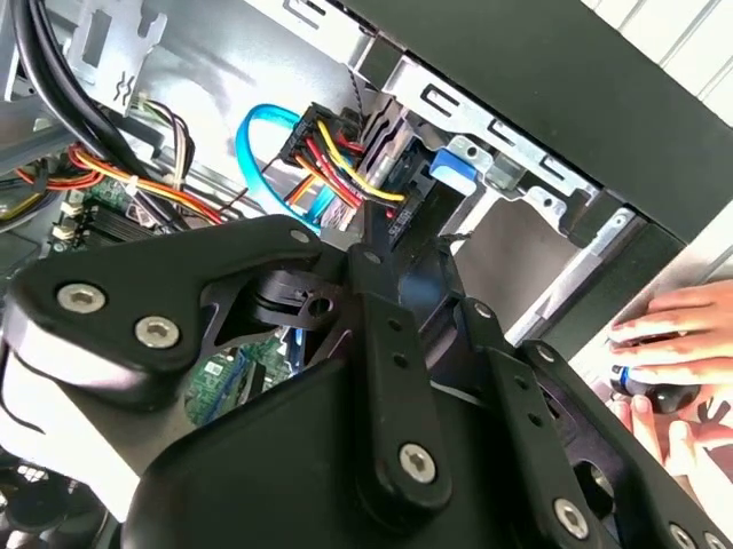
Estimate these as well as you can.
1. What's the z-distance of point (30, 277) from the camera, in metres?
0.065
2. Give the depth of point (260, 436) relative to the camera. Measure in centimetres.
6.4
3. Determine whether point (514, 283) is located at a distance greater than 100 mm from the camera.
Yes.
